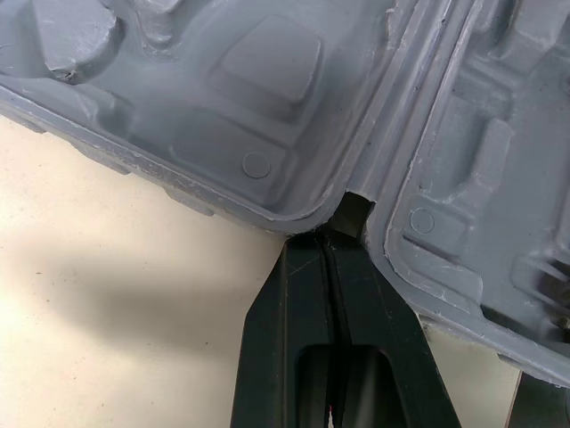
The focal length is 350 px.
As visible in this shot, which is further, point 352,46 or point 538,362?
point 352,46

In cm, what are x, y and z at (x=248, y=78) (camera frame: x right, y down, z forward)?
(-1.2, -4.2, 11.0)

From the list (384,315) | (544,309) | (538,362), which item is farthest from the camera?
(544,309)

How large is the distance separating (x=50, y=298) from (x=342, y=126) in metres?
0.096

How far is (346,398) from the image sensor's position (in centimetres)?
6.1

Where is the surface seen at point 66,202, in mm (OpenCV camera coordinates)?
(-65, -3, 104)

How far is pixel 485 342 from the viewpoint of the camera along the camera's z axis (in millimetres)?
85

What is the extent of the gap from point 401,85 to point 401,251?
1.78 inches

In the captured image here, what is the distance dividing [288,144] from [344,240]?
39 mm

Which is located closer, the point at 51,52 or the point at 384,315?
the point at 384,315

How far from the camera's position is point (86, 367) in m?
0.095

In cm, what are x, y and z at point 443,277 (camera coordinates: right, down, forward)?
(4.1, 1.7, 9.1)

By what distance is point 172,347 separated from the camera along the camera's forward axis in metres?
0.100

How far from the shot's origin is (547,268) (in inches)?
4.43

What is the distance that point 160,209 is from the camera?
0.357 feet

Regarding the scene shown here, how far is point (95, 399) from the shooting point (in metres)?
0.094

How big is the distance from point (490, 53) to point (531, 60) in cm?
1.5

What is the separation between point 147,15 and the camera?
102 millimetres

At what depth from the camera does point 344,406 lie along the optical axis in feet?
0.203

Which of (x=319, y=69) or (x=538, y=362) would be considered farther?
(x=319, y=69)

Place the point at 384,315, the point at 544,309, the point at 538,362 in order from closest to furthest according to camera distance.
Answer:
the point at 384,315
the point at 538,362
the point at 544,309

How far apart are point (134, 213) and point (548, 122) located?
146 millimetres

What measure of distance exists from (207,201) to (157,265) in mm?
34
